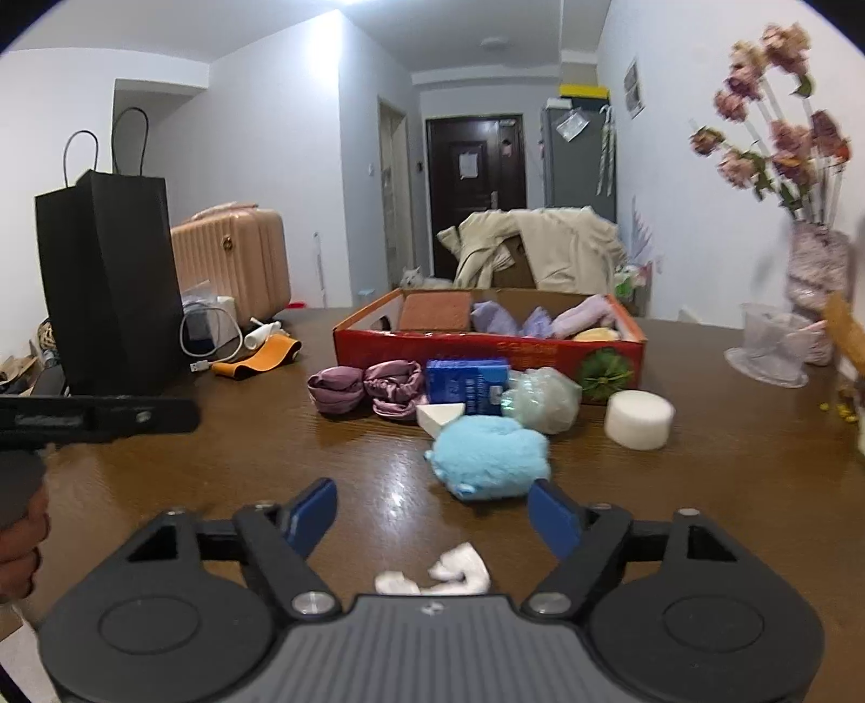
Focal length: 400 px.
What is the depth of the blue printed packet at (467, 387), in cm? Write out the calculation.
True span ≈ 7.2 cm
Edges: (426, 387), (506, 387)
Apparent span = 506 − 426 = 80 px
Depth = focal length × true span ÷ apparent span = 400 × 7.2 ÷ 80 = 36.0 cm
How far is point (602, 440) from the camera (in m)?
0.33
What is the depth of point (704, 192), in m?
1.04
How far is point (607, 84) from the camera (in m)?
2.25
